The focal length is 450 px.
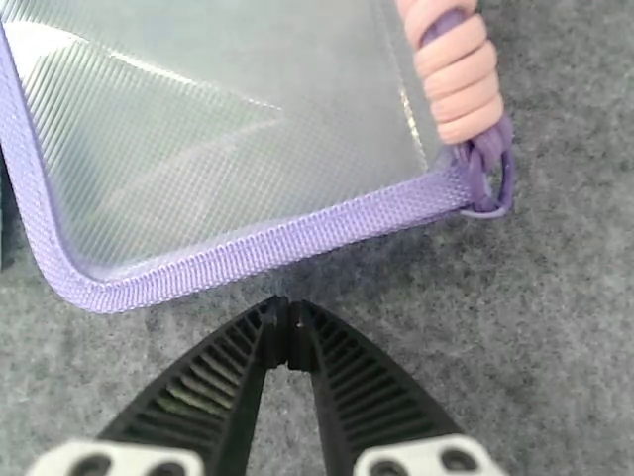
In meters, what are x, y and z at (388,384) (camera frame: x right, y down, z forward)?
(0.013, 0.031, 0.095)

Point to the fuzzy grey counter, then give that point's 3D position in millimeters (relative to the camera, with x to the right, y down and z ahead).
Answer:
(565, 297), at (72, 18, 135)

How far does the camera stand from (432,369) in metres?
0.134

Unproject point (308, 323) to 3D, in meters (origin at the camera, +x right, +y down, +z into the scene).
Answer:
(-0.005, 0.022, 0.117)

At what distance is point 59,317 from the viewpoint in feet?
0.461

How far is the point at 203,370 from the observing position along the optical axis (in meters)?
0.099

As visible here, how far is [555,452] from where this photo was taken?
129mm

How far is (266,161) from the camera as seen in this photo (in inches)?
5.72

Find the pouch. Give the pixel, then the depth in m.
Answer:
[248,260], 0.127 m

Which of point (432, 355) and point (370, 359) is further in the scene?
point (432, 355)

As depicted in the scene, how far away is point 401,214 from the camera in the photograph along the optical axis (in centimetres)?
12.1

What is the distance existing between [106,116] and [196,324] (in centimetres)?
7.5

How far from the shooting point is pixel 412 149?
0.143 m

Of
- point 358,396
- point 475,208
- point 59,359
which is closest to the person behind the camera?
point 358,396

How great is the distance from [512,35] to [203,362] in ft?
0.455

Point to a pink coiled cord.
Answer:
[451, 69]

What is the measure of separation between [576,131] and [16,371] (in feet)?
0.627

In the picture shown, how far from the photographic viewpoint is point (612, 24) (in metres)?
0.147

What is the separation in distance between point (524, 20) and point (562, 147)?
0.147ft

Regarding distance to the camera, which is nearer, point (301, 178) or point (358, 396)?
point (358, 396)

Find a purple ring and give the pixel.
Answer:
(495, 188)
